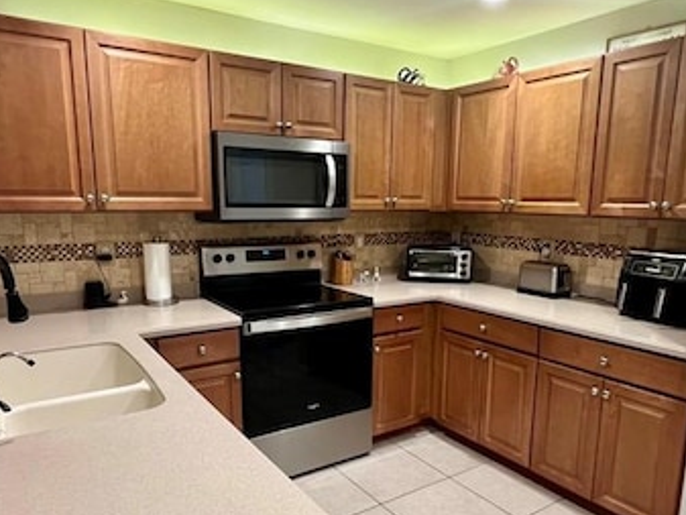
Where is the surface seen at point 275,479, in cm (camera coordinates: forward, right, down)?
(102, -13, 45)

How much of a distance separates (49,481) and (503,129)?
273cm

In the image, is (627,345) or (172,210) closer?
(627,345)

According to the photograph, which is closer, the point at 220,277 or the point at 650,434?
the point at 650,434

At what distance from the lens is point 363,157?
3054 mm

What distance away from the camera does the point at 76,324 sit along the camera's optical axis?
2250 millimetres

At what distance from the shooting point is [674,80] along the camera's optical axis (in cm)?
224

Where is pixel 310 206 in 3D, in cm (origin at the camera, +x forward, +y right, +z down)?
(280, -17, -25)

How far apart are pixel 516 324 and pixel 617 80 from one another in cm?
121

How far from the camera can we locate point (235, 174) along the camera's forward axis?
2588 millimetres

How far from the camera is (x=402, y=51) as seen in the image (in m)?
3.57

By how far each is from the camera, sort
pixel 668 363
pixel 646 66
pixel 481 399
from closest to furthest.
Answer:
pixel 668 363 → pixel 646 66 → pixel 481 399

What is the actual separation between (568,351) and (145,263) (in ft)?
6.76

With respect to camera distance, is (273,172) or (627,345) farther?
(273,172)

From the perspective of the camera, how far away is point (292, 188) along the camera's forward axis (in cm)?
275

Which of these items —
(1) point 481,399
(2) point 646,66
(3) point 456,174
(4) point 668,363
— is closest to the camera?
(4) point 668,363

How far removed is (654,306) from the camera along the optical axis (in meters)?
2.31

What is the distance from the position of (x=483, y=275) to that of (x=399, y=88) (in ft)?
4.38

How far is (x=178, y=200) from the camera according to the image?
2.50 metres

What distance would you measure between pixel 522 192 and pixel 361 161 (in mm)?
908

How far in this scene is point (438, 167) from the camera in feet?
11.0

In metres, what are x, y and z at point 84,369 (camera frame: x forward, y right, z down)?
(1.97, -0.98, 0.43)

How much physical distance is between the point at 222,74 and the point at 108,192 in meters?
0.76
